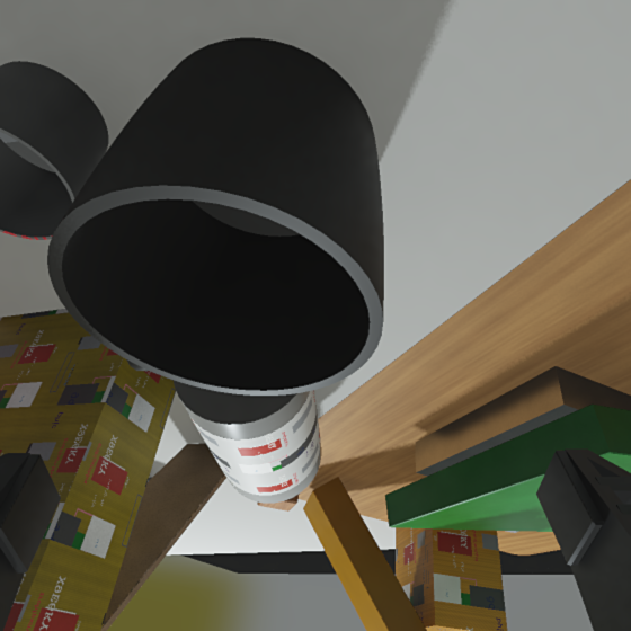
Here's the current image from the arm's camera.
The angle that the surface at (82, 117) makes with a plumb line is 6 deg.
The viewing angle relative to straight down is 54 deg.
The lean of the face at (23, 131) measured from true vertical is 2 deg.
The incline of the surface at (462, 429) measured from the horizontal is 90 deg.
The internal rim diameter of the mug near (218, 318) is 75 mm.
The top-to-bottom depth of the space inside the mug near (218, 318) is 64 mm.
